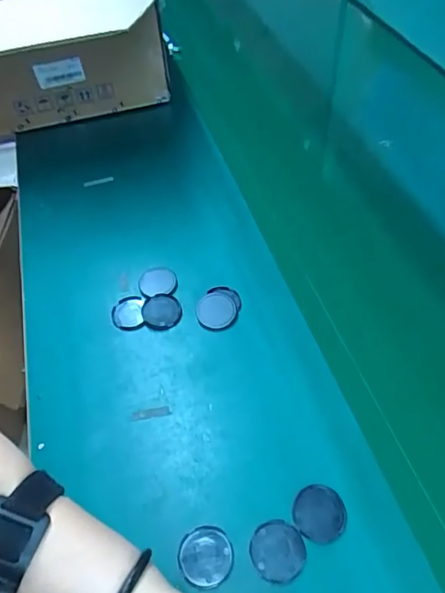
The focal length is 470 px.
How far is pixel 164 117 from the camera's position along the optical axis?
928 millimetres

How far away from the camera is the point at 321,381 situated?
0.560m

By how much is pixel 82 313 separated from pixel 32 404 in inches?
5.99

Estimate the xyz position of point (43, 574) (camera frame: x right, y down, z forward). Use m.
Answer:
(-0.097, 0.151, 0.253)

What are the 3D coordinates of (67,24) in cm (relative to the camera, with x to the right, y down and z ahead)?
(-27.1, -47.4, 81.1)

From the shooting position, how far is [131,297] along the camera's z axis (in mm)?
625

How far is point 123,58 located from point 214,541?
0.815 meters

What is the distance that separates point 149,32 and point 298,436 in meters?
0.721

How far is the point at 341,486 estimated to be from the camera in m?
0.485

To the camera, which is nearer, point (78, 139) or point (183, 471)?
point (183, 471)

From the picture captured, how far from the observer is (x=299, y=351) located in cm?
58.6

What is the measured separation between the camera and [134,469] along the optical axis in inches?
19.33

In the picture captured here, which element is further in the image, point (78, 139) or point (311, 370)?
point (78, 139)

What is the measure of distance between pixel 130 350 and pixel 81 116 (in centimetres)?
54.7

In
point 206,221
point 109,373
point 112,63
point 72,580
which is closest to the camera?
point 72,580

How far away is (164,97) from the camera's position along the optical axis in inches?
36.91

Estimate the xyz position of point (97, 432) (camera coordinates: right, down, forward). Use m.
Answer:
(-0.140, 0.152, 0.520)

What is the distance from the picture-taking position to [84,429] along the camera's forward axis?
20.59 inches

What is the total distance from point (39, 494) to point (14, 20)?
807 mm

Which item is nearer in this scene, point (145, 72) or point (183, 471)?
point (183, 471)

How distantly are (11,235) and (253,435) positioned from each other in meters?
1.095

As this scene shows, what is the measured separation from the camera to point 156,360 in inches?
22.41

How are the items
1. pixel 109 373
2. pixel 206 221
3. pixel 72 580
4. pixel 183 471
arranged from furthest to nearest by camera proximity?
pixel 206 221, pixel 109 373, pixel 183 471, pixel 72 580
